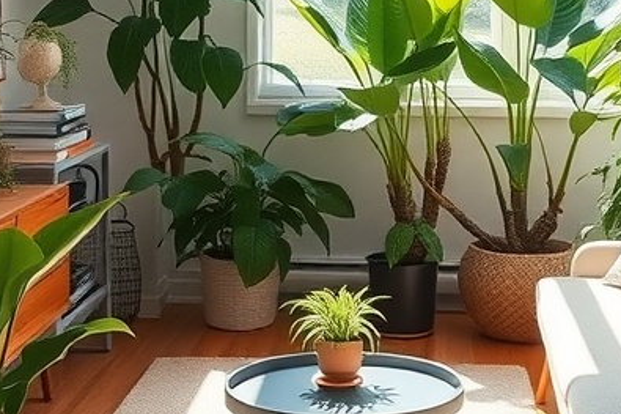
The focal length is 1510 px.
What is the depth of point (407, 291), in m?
5.492
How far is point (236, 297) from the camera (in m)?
5.516
